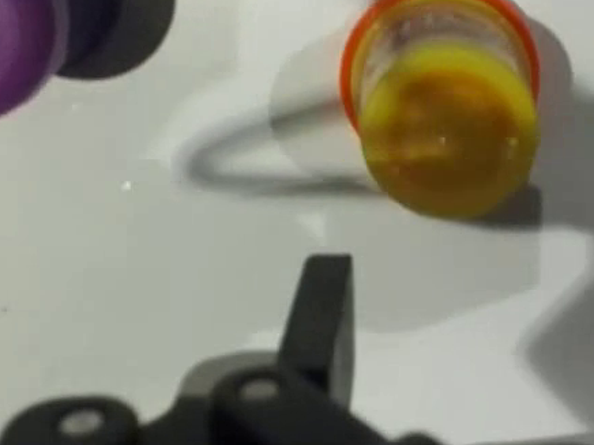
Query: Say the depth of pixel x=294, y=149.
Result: Approximately 26.8 centimetres.
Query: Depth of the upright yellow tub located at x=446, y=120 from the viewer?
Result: Approximately 19.8 centimetres.
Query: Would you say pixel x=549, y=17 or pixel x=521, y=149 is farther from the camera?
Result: Pixel x=549, y=17.
